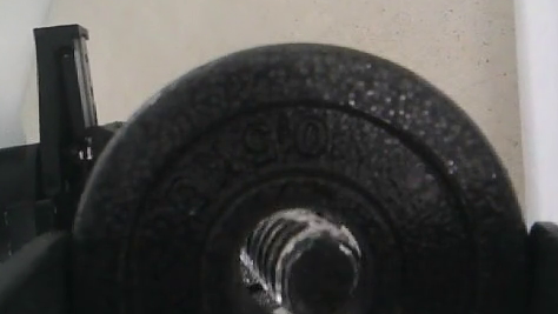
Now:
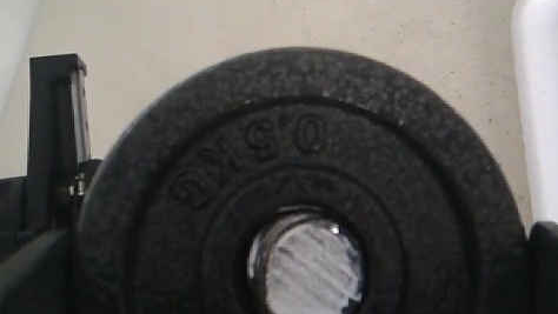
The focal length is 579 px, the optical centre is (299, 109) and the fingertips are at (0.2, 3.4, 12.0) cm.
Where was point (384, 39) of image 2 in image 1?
out of view
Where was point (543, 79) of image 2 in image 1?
[541, 14]
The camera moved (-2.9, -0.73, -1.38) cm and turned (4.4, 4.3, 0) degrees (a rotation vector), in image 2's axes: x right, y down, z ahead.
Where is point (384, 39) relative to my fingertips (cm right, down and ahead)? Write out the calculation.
Same point in image 1: out of view, so can't triangulate
Depth by eye ≈ 36.0 cm
Right of the camera = (x - centre x) · depth / focal length = (384 - 299) · 36.0 / 579 = 5.3 cm
Down from the camera = (y - centre y) · depth / focal length = (39 - 109) · 36.0 / 579 = -4.4 cm
From the fingertips = (right, down, depth) - fingertips = (5.3, -4.4, 36.0) - (0.2, 3.4, 12.0) = (5.1, -7.8, 24.0) cm
Would the fingertips close on that exact spot? no
